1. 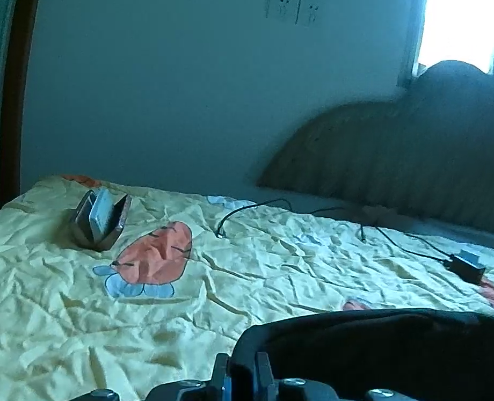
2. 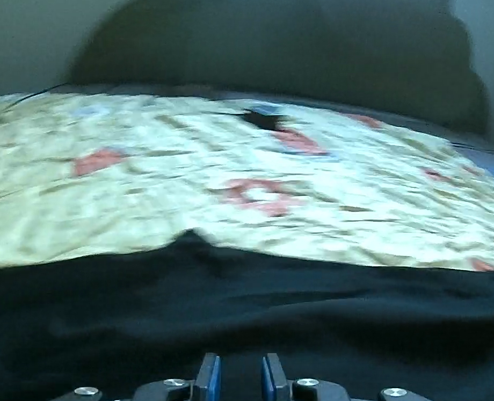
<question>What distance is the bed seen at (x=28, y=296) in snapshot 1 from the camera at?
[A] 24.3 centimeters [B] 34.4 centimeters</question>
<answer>B</answer>
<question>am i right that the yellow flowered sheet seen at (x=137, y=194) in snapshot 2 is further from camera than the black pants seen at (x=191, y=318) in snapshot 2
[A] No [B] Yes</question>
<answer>B</answer>
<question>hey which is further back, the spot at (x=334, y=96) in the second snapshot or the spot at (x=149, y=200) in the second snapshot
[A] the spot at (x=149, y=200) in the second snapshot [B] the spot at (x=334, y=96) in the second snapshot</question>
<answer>B</answer>
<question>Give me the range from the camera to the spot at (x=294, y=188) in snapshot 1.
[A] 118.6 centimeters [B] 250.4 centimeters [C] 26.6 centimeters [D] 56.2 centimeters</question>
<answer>A</answer>
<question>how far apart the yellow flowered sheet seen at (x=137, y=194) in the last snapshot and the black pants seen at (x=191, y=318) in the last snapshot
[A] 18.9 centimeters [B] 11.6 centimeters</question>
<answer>A</answer>
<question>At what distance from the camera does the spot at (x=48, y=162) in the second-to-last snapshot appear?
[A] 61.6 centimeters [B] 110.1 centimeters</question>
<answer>B</answer>
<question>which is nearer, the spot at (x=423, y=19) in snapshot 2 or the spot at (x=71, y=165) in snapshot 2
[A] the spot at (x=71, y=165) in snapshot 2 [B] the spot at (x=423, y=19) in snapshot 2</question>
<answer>A</answer>
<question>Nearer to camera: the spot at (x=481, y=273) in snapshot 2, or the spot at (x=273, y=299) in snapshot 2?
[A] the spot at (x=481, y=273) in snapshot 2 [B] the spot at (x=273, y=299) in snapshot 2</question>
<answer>B</answer>
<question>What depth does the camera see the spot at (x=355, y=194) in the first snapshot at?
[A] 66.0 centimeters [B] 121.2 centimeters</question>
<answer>B</answer>
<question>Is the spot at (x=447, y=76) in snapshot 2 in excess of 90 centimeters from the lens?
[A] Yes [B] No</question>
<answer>A</answer>
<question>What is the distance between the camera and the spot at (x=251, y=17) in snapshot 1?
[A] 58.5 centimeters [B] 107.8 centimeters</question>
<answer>B</answer>
